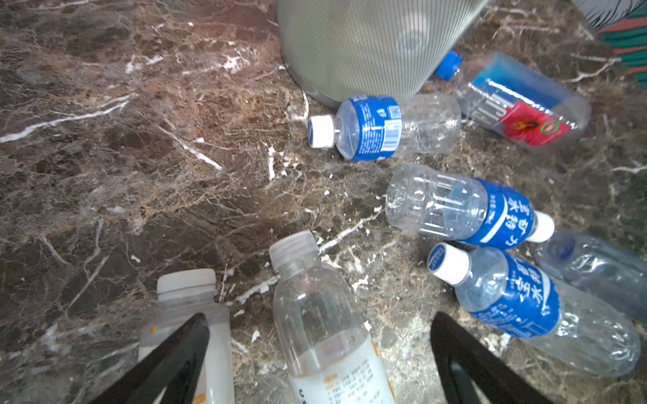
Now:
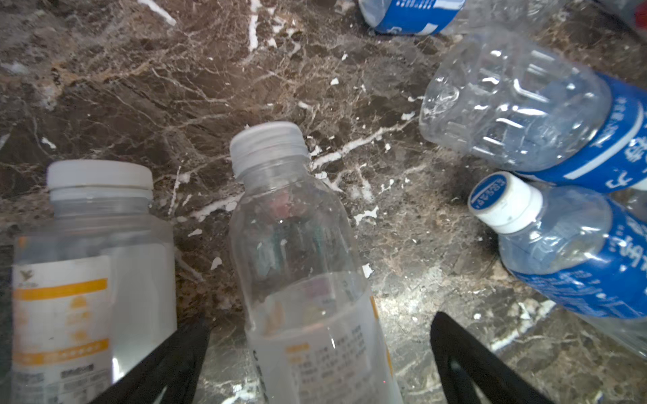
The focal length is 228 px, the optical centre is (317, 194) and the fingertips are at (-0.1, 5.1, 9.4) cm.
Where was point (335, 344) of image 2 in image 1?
[353, 372]
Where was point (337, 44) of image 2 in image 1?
[325, 168]
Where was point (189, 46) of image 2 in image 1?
[231, 182]
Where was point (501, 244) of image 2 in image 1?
[457, 293]
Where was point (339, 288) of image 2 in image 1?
[350, 341]
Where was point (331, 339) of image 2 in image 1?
[350, 369]
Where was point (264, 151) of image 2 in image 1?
[292, 252]
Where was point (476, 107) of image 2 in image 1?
[415, 207]
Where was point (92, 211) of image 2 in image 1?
[183, 305]
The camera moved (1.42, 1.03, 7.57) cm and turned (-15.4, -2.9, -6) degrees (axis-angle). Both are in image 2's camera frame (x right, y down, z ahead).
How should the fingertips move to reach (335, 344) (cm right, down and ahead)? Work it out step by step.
In image 1: (353, 372)
Lens distortion: small, but non-square pixels can throw off triangulation
Estimated depth ≈ 9.0 cm
Right of the camera ≈ 0.7 cm
Down from the camera ≈ 5.5 cm
Offset = (right, down, depth) - fingertips = (0.7, 5.5, 9.0) - (-0.1, 5.1, 9.4) = (0.8, 0.4, -0.4) cm
Between the fingers? yes
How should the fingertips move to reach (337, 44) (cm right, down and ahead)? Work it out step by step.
In image 1: (325, 168)
Lens distortion: small, but non-square pixels can throw off triangulation
Estimated depth ≈ 17.1 cm
Right of the camera ≈ 1.6 cm
Down from the camera ≈ -10.6 cm
Offset = (right, down, depth) - fingertips = (1.6, -10.6, 17.1) - (-0.1, 5.1, 9.4) = (1.7, -15.7, 7.7) cm
Between the fingers? no
